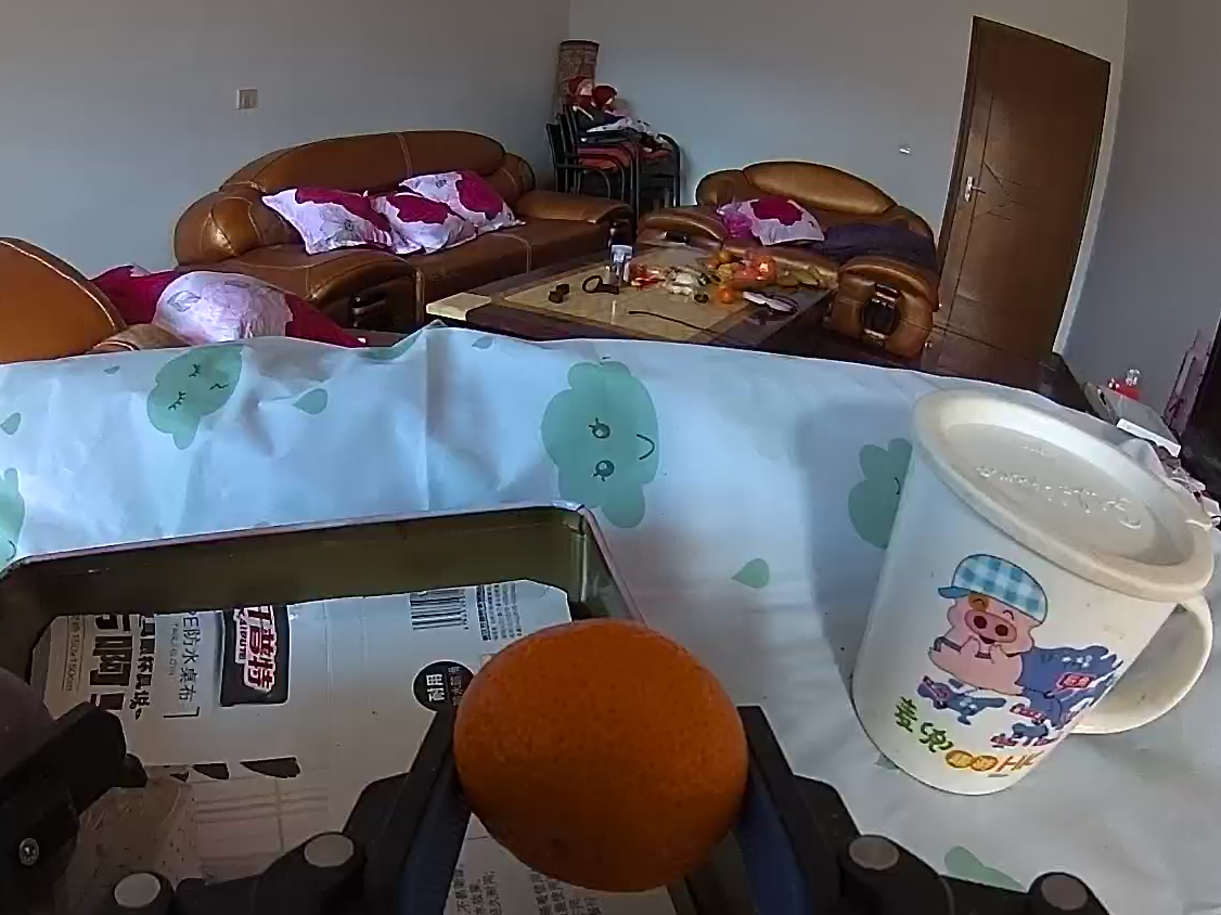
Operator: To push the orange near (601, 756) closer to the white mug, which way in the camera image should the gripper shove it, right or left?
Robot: right
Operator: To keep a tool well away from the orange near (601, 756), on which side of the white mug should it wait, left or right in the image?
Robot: right
